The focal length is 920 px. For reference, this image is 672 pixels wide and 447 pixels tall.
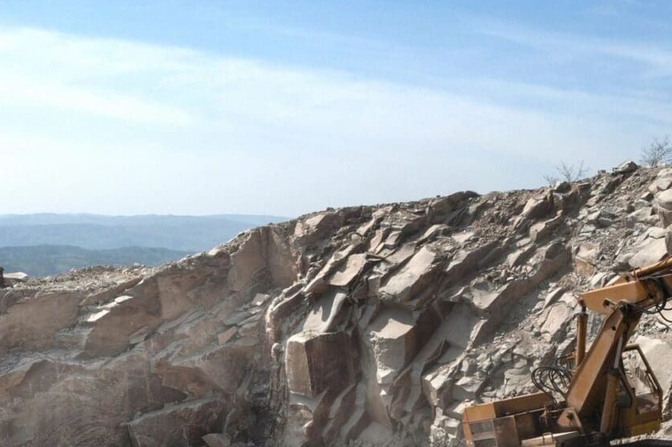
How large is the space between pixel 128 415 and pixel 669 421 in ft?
25.5

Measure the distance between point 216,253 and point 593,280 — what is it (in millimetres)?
6300

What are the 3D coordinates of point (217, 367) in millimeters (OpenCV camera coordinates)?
(-1913, 2335, 14602)

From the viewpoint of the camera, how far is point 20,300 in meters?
14.2

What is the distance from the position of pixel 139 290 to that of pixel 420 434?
17.3 ft

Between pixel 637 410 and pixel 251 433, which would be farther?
pixel 251 433

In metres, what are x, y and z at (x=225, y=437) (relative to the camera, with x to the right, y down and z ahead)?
(-1.74, 3.40, 14.22)

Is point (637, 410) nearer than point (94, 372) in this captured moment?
Yes

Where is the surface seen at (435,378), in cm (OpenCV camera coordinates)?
(134, 213, 1268)

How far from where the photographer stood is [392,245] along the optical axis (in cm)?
1456

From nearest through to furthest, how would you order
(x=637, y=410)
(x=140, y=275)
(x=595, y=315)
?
(x=637, y=410) < (x=595, y=315) < (x=140, y=275)

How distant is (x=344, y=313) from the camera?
13923 mm

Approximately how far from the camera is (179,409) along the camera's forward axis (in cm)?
1423

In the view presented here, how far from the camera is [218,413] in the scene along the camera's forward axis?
14568 millimetres

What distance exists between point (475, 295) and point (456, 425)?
203 centimetres

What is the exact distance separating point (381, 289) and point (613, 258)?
10.4ft

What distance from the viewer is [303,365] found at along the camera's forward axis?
13668 mm

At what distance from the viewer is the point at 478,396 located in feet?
40.0

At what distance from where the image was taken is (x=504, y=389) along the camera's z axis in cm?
1216

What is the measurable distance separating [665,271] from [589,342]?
8.19ft

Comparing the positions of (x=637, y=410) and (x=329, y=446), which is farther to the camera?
(x=329, y=446)

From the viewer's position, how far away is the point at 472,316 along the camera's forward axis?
43.3ft

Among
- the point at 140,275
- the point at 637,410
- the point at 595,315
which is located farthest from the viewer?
the point at 140,275
